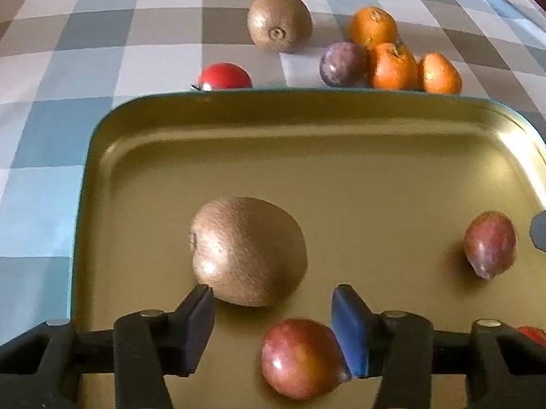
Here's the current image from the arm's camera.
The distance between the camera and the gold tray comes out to 26 cm.
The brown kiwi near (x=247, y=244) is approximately 5 cm in width.
